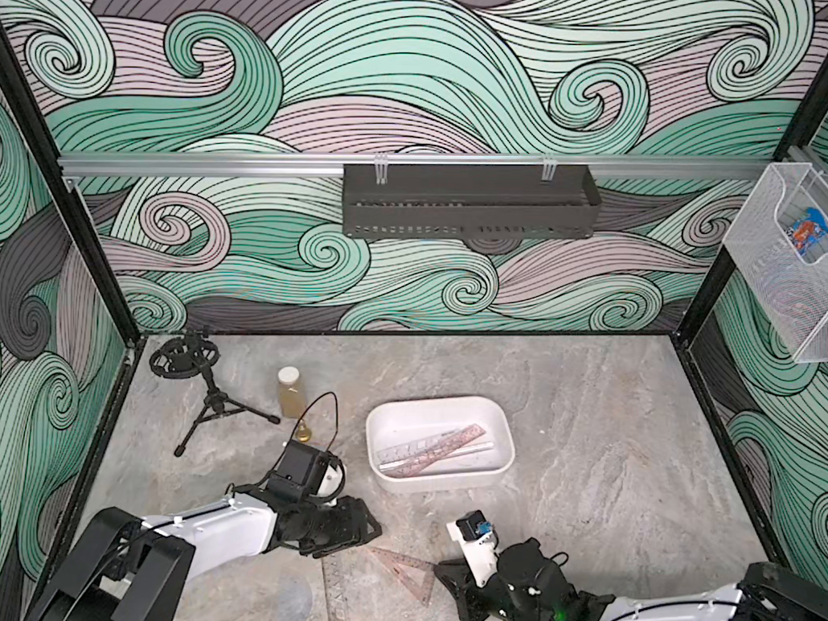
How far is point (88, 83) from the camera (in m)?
0.885
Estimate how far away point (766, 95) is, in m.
0.901
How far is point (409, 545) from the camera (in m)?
0.934
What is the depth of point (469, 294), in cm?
121.8
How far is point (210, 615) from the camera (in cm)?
86.6
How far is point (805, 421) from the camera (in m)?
0.934
